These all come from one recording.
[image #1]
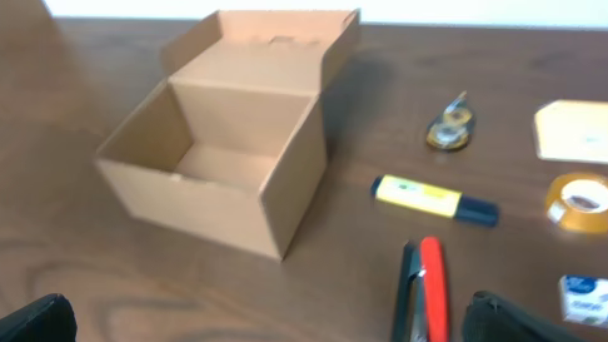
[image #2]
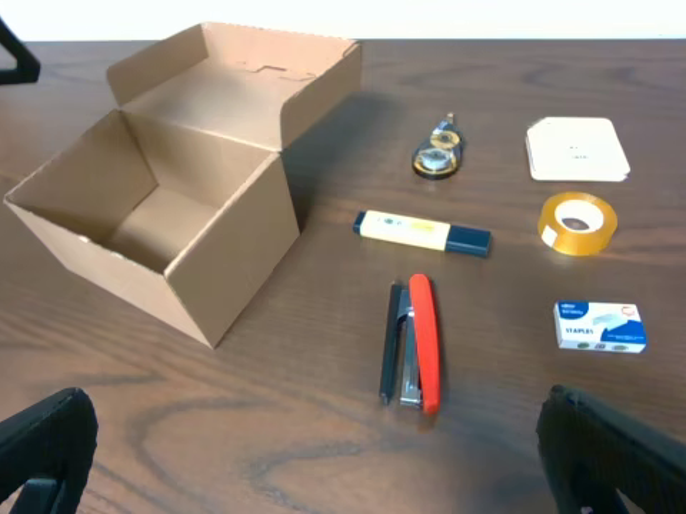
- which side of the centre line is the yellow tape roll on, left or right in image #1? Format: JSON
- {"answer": "right"}
